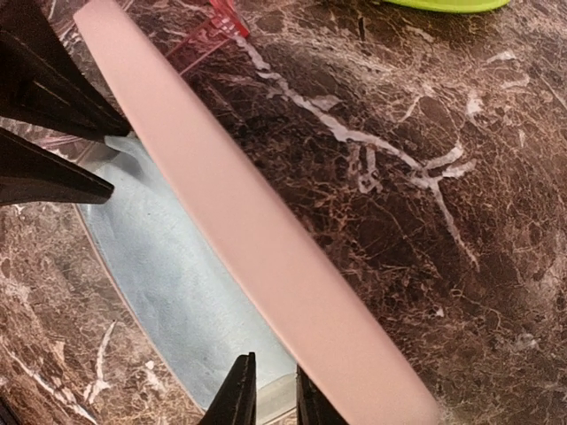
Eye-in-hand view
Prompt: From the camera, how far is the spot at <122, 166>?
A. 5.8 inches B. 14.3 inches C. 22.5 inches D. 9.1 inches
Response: A

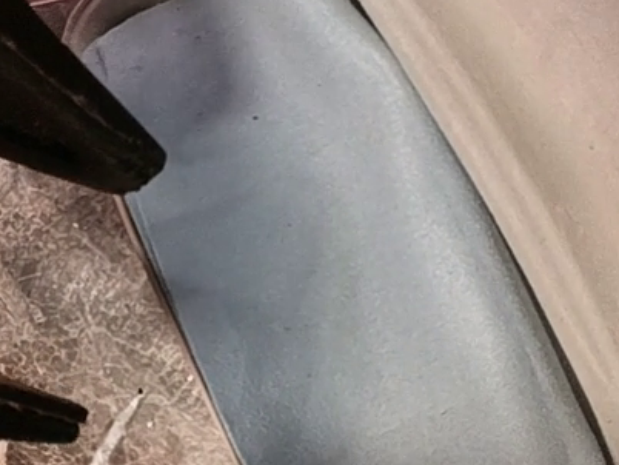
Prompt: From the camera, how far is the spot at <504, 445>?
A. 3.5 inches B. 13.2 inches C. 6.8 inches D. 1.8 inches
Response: A

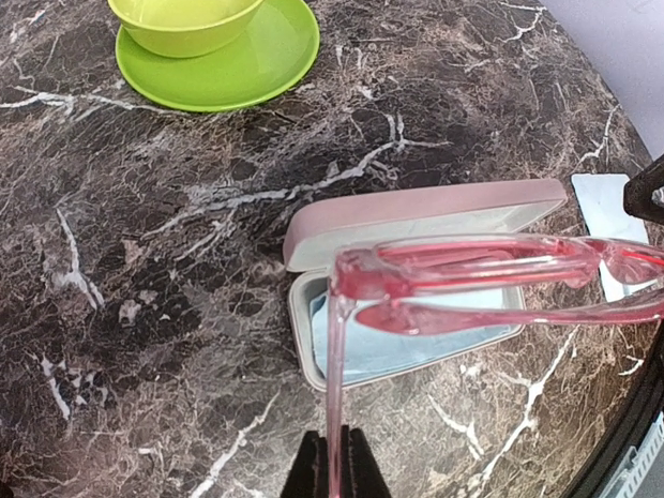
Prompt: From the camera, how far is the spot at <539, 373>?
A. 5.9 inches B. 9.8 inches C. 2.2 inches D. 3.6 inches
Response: B

